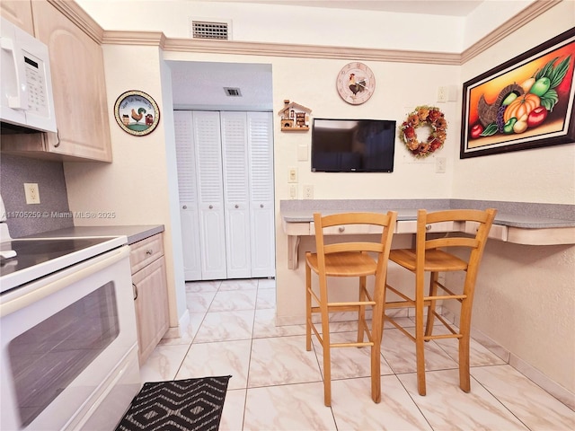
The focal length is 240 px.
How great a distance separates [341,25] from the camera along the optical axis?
187 centimetres

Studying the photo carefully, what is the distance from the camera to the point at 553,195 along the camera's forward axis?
137 cm

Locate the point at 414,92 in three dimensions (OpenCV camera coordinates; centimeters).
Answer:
(106, -102, 198)

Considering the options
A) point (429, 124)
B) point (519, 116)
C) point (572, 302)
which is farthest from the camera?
point (429, 124)

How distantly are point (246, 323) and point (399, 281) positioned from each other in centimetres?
142

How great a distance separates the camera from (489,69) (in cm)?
174

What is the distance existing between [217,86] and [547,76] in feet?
8.10

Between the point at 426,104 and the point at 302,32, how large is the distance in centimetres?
117

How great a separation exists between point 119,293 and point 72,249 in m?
0.31

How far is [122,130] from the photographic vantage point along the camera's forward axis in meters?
1.73

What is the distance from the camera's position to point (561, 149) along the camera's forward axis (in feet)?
4.35

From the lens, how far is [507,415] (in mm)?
1229

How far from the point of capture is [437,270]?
1.36m

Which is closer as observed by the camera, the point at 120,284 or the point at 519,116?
the point at 120,284

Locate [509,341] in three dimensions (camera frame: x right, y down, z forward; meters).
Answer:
(1.48, 0.84, 1.59)

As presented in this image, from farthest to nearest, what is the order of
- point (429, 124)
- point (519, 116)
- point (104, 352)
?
point (429, 124) > point (519, 116) > point (104, 352)

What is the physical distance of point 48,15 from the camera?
1.23 metres

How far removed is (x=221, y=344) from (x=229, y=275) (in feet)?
4.25

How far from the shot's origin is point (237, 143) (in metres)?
2.86

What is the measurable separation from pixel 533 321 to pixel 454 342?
536 mm

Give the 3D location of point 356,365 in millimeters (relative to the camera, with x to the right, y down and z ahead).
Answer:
(461, 1004, 1599)

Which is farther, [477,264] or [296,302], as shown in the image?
[296,302]

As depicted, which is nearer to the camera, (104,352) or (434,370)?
(104,352)
